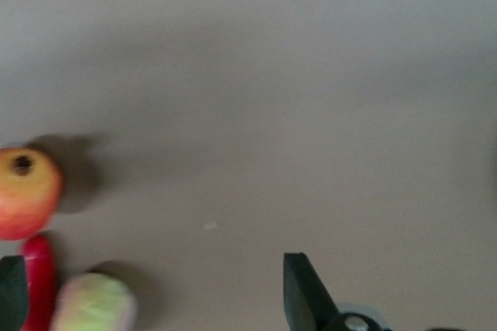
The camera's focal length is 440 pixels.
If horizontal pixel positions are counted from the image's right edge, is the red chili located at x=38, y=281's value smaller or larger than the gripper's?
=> larger
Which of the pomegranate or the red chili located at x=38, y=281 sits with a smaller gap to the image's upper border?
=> the pomegranate
